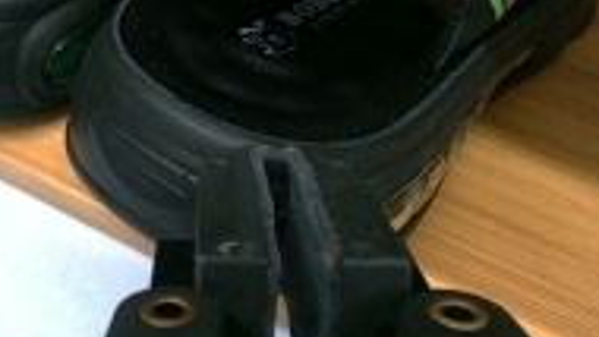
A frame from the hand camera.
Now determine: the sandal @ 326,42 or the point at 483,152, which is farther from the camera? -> The point at 483,152.
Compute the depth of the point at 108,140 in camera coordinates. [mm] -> 103 mm.
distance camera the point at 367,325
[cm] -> 7.4 cm.
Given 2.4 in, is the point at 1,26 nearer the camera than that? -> Nope.
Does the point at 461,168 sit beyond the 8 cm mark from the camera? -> Yep.
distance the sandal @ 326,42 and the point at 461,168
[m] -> 0.063 m.
